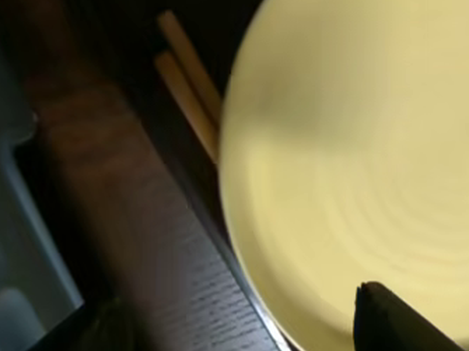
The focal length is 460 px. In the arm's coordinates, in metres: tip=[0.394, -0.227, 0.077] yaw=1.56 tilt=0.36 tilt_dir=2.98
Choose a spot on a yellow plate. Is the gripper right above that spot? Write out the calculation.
Yellow plate: pixel (450, 105)
Spot straight below the gripper: (220, 224)
Error right in the image ≈ 0.087 m
Error up in the image ≈ 0.043 m
Image right, in the arm's axes = (cos(yaw), sin(yaw)) = (cos(1.56), sin(1.56)) = (0.011, 1.000)
Image up, in the arm's axes = (-sin(yaw), cos(yaw)) = (-1.000, 0.011)
Move = error right · image right + error up · image up = 0.087 · (0.011, 1.000) + 0.043 · (-1.000, 0.011) = (-0.042, 0.087) m
Goal = tip + move = (0.394, -0.227) + (-0.042, 0.087) = (0.352, -0.140) m
Distance to move = √((-0.042)² + 0.087²) = 0.097 m
Lined up (within 0.02 m)? 0.097 ≥ 0.02, so no
